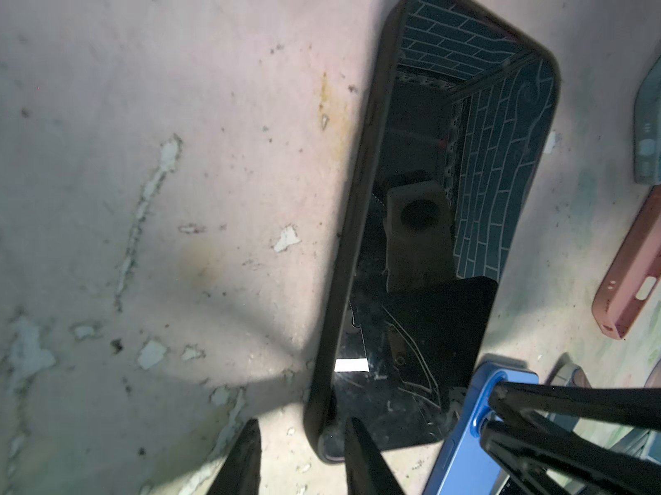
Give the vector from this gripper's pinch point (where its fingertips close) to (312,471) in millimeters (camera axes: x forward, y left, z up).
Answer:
(19, -3, -28)

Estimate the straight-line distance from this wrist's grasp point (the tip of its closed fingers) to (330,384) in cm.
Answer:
1.8

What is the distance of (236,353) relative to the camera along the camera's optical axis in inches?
3.19

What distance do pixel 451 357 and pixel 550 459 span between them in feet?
0.139

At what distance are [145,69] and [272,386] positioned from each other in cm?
8.9

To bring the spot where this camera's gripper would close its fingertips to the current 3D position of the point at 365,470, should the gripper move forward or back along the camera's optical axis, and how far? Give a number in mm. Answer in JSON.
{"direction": "back", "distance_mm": 23}

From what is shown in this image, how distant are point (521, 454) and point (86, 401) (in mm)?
146

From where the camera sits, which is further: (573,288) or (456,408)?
(573,288)

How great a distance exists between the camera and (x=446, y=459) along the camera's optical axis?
6.17 inches

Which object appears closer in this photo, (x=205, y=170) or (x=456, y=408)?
(x=205, y=170)

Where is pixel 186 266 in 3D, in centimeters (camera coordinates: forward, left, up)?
(7.0, 3.8, -0.5)

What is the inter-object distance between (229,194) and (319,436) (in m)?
0.086

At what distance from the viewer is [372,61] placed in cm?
9.0

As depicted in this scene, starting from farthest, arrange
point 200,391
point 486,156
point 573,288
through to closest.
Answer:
point 573,288 > point 486,156 > point 200,391

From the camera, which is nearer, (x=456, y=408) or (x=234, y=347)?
(x=234, y=347)

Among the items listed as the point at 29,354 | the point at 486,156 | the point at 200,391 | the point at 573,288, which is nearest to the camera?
the point at 29,354

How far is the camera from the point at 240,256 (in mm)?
77

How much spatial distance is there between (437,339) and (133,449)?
112 millimetres

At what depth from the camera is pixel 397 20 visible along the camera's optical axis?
0.285ft

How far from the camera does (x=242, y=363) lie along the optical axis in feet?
0.272

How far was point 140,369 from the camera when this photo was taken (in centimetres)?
6.7

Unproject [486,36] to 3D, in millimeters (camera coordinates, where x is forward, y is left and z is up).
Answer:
(101, -49, 63)

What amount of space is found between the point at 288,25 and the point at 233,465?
106 millimetres

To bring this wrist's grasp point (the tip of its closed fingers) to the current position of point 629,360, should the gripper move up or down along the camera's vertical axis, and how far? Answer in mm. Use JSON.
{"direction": "down", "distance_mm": 62}

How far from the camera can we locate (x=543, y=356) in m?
0.210

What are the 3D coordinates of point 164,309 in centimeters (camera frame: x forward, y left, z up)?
(6.8, 4.4, -1.5)

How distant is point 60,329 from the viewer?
57 mm
